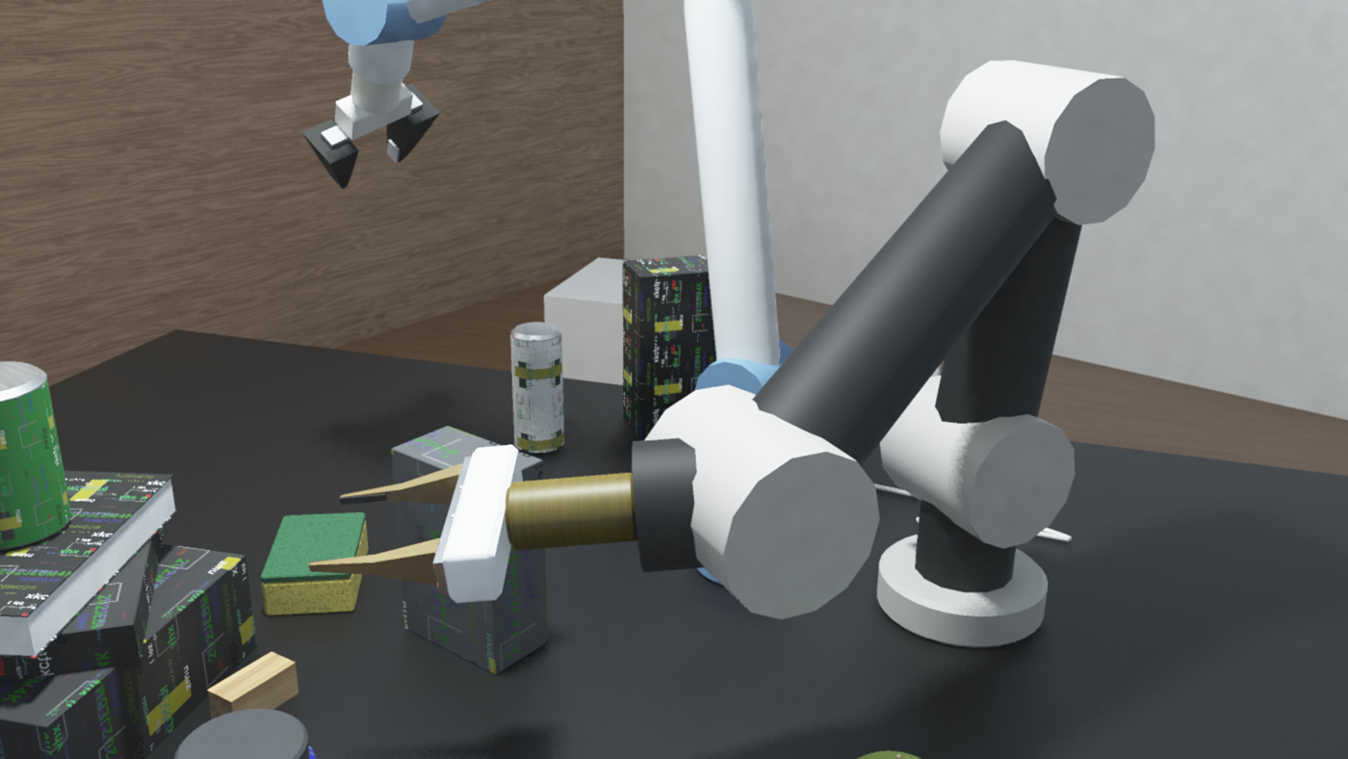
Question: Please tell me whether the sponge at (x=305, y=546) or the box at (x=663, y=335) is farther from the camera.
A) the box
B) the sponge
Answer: A

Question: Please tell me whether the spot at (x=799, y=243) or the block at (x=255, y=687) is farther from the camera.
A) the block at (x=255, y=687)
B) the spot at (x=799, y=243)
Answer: B

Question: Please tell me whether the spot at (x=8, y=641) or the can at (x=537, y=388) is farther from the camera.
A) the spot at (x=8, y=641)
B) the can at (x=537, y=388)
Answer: B

